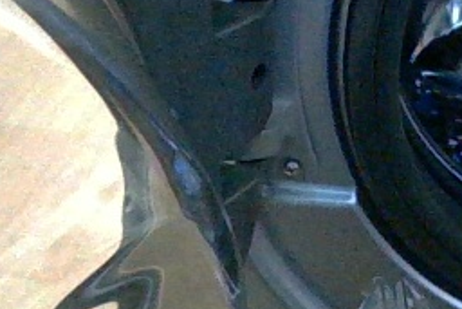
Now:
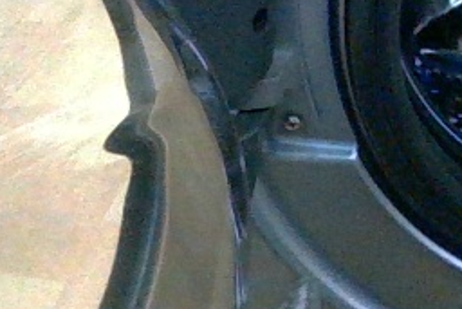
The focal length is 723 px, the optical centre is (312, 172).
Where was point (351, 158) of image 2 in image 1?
[349, 202]
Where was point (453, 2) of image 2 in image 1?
[455, 23]
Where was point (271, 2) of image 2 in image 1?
[270, 56]
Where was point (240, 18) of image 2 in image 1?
[239, 75]
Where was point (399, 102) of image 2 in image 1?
[399, 147]
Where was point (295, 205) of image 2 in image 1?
[294, 247]
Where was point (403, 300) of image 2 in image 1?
out of view
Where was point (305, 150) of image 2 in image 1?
[304, 195]
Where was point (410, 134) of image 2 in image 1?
[410, 179]
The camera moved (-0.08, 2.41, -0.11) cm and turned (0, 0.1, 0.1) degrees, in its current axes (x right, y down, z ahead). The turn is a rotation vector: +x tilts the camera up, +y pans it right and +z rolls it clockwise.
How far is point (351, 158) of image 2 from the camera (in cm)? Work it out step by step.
Match in image 1: (349, 202)
Lens distortion: small
Without the rotation = (349, 202) rotated by (0, -0.1, -0.1) degrees = (348, 202)
Disparity in y = 202 - 158 = 44 px
Pixels from centre = 202 - 172 = 30 px
Depth = (focal length * move down - pixels from centre * move ahead) / disparity = (723 * 2.41 - 30 * (-0.11)) / 44 = (1742.43 - (-3.3)) / 44 = 1745.73 / 44 = 39.7 cm
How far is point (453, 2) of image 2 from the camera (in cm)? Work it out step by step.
Match in image 1: (455, 23)
Lens distortion: small
Without the rotation = (455, 23) rotated by (0, -0.1, -0.1) degrees = (453, 23)
Disparity in y = 23 - 2 = 21 px
Pixels from centre = 23 - 172 = -149 px
Depth = (focal length * move down - pixels from centre * move ahead) / disparity = (723 * 2.41 - (-149) * (-0.11)) / 21 = (1742.43 - 16.39) / 21 = 1726.04 / 21 = 82.2 cm
